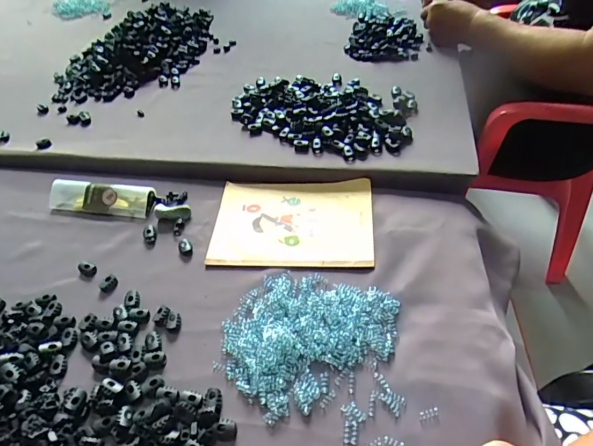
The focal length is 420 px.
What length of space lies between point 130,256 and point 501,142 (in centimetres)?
68.3

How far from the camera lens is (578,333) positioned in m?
1.058

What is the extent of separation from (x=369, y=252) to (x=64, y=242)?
0.409 m

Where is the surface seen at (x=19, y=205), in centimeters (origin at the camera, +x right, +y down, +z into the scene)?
(-42.6, -2.7, 64.2)

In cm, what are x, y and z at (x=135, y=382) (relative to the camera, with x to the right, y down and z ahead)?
(-16.3, 16.1, 42.1)

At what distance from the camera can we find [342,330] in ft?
1.444

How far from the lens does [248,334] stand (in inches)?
17.55

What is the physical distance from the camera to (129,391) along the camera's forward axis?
0.415 meters

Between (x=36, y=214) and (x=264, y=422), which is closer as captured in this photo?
(x=264, y=422)

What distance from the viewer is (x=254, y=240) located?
54.6 cm

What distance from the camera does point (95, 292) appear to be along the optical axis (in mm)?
507

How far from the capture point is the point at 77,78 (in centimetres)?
83.3

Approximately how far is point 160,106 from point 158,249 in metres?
0.314

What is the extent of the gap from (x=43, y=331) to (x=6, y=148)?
38.8 centimetres

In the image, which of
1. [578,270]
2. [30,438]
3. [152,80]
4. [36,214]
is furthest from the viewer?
[578,270]

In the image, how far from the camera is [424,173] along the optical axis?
57.4cm

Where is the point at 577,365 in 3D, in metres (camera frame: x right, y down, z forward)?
(0.700, 0.355, 1.041)

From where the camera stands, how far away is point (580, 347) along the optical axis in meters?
1.051

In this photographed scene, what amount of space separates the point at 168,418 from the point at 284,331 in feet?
0.449

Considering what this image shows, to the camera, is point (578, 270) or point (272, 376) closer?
point (272, 376)

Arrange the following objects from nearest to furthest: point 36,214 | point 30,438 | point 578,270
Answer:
point 30,438, point 36,214, point 578,270

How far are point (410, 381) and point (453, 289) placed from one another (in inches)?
4.87

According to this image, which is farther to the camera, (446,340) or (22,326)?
(22,326)
